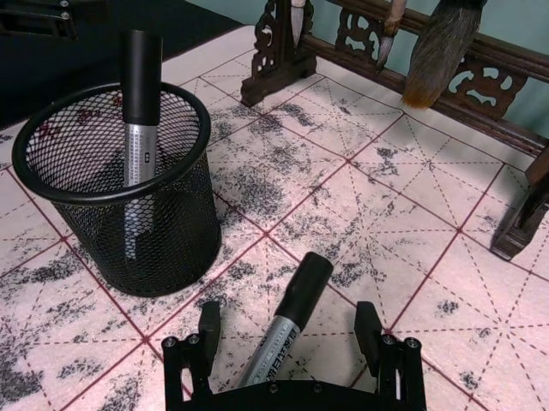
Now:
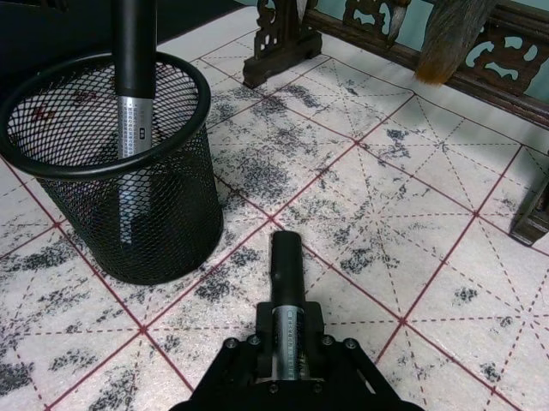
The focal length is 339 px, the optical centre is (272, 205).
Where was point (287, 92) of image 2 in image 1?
[283, 111]
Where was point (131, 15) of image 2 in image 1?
[139, 53]
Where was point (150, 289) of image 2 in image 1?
[152, 301]
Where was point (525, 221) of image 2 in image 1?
[504, 237]
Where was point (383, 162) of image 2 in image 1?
[373, 179]
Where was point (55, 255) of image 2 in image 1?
[62, 268]
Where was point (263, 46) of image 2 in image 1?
[260, 67]
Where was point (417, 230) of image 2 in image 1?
[403, 246]
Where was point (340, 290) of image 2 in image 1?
[331, 303]
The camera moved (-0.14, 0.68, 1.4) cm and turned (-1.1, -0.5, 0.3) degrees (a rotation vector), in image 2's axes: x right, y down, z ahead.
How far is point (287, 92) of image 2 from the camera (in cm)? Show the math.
Match in image 1: (283, 111)
Lens distortion: small
Without the rotation = (283, 111) rotated by (1.1, 0.5, -0.3) degrees = (286, 104)
Shift in y = 104 − 92 = 12 px
Pixels from centre = 104 − 205 = -101 px
Depth = (focal length × move down − pixels from centre × move ahead) / shift = (339 × 0.68 − (-101) × 1.4) / 12 = (230.52 − (-141.4)) / 12 = 371.92 / 12 = 31.0 cm
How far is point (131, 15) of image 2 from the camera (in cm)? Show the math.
Match in image 1: (139, 53)
Lens distortion: small
Without the rotation = (139, 53) rotated by (1.1, 0.5, -0.3) degrees = (140, 46)
Shift in y = 46 − 15 = 31 px
Pixels from centre = 46 − 205 = -159 px
Depth = (focal length × move down − pixels from centre × move ahead) / shift = (339 × 0.68 − (-159) × 1.4) / 31 = (230.52 − (-222.6)) / 31 = 453.12 / 31 = 14.6 cm
